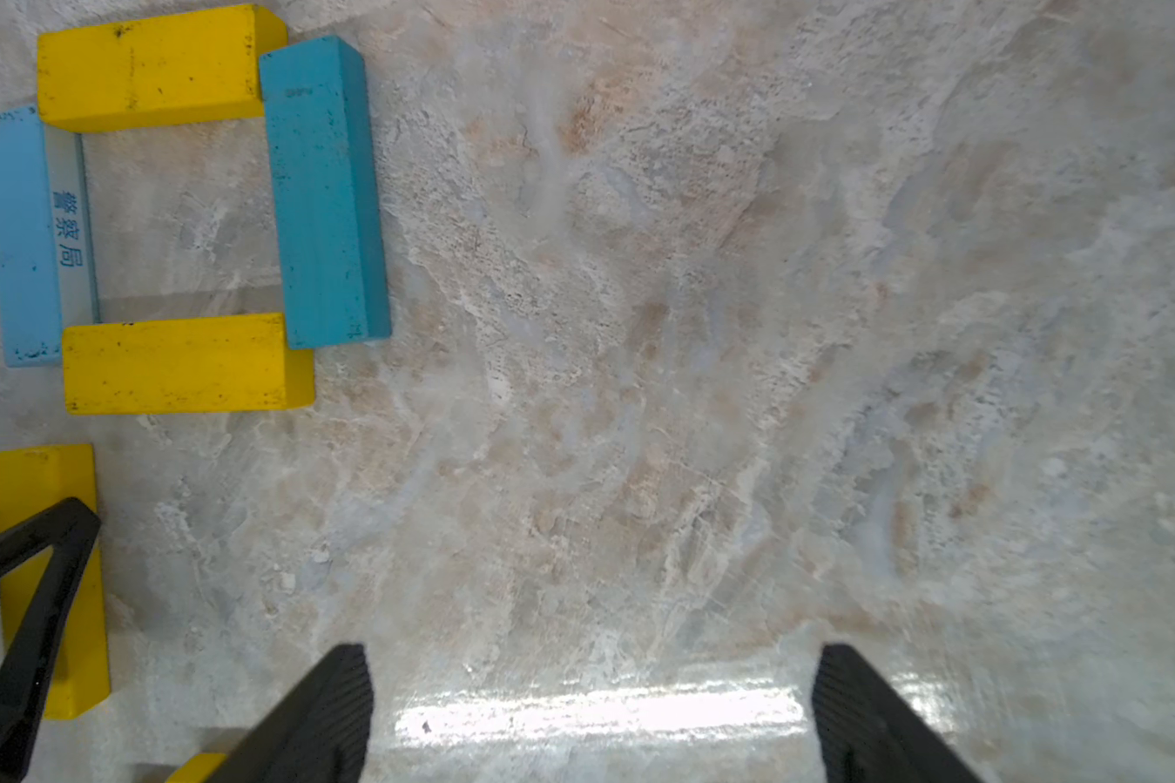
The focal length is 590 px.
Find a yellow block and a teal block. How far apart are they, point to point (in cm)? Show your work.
Yellow block: at (161, 70), depth ≈ 19.7 cm
Teal block: at (313, 74), depth ≈ 18.5 cm
Difference across the image ≈ 5.7 cm
Depth difference = 19.7 - 18.5 = 1.2 cm
Straight-line distance = sqrt(difference across the image^2 + depth difference^2) = sqrt(5.7^2 + 1.2^2) = 5.8 cm
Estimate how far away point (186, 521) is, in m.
0.215
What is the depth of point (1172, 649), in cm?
15.2
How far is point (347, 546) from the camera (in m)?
0.201
